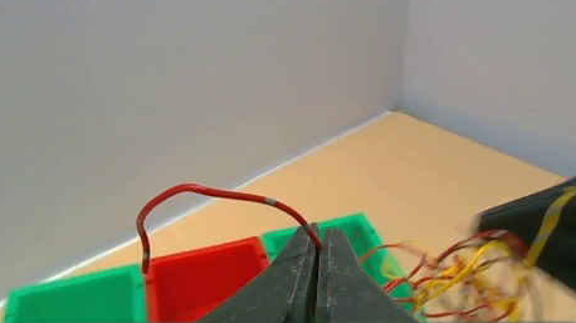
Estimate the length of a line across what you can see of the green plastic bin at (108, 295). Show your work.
Real span ≈ 12.4 cm
Opposite edges: (8, 296), (144, 293)
Apparent span = sqrt((144 - 8)^2 + (296 - 293)^2) = 136 px
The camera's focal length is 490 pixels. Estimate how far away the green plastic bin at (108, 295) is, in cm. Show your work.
Depth = focal length * real span / apparent span = 490 * 12.4 / 136 = 44.7 cm
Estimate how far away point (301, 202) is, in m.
0.71
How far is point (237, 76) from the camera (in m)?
0.66
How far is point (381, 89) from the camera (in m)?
0.92
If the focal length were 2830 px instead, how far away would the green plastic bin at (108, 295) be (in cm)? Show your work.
Depth = focal length * real span / apparent span = 2830 * 12.4 / 136 = 258.0 cm
